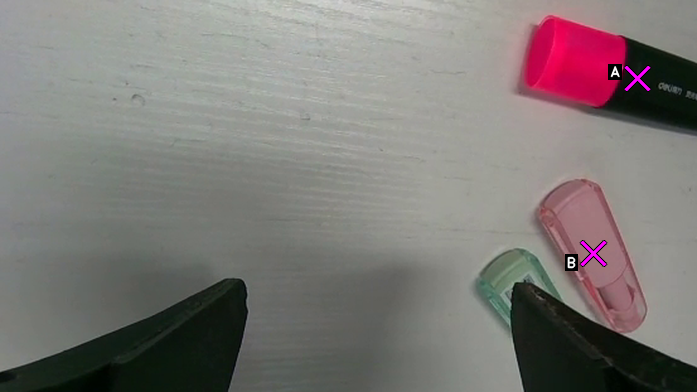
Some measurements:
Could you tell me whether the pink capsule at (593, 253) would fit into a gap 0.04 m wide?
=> Yes
